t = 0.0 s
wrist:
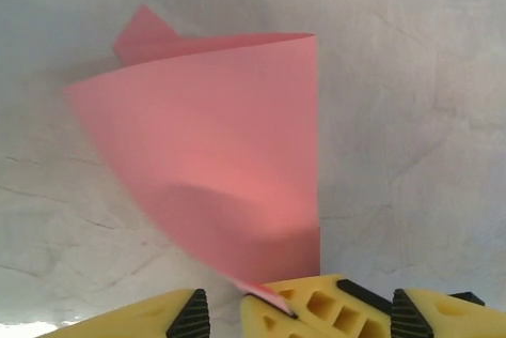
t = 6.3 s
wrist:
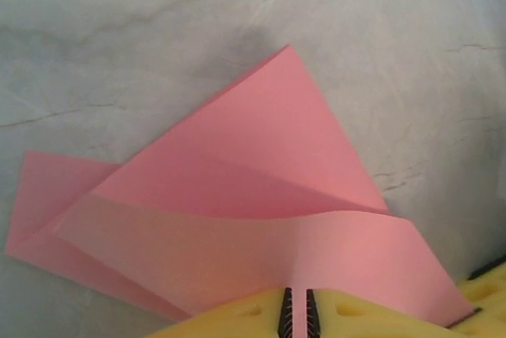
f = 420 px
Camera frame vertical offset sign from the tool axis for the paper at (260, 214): up
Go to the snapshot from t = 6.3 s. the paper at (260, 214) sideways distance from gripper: 0.01 meters left
